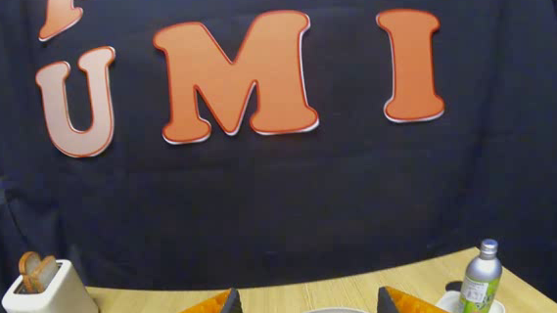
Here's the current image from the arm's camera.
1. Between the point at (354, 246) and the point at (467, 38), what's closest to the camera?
point at (467, 38)
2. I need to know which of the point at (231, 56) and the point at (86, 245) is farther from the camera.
point at (86, 245)
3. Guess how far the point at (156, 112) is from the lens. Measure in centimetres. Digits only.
71.5
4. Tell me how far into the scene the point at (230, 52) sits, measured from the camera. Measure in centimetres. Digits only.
67.1
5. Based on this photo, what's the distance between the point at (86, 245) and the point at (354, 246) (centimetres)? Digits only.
80.0
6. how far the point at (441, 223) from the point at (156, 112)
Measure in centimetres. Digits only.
77.9
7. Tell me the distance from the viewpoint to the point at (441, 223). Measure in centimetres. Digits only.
73.8
